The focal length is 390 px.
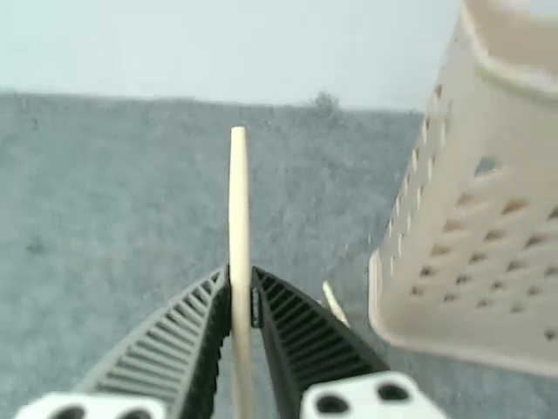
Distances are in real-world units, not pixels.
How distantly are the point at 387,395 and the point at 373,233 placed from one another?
22.1 cm

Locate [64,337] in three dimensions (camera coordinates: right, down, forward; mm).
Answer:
(-121, 72, 223)

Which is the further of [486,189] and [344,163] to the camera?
[344,163]

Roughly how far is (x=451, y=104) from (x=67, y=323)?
0.23m

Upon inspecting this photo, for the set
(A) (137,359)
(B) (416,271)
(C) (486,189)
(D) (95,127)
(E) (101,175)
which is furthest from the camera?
(D) (95,127)

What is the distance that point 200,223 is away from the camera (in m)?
0.29

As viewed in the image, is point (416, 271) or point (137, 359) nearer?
point (137, 359)

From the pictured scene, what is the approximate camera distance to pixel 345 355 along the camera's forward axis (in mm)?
87

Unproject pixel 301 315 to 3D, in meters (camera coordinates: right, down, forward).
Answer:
(0.006, 0.027, 0.100)

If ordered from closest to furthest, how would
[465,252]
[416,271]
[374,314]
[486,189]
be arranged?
[486,189], [465,252], [416,271], [374,314]

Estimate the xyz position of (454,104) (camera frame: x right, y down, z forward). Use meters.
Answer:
(0.068, -0.041, 0.154)

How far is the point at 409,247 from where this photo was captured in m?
0.19

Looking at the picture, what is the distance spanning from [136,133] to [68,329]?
186mm

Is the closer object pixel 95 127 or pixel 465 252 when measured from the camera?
pixel 465 252

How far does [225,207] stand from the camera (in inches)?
11.80

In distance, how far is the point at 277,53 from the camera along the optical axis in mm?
366

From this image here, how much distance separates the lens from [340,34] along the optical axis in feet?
1.16

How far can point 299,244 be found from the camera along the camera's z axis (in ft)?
0.92

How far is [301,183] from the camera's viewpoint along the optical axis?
0.32m

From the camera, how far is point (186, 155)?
0.34 meters

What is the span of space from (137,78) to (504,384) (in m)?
0.38

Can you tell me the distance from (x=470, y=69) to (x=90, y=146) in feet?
1.00

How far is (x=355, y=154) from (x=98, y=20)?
252 millimetres
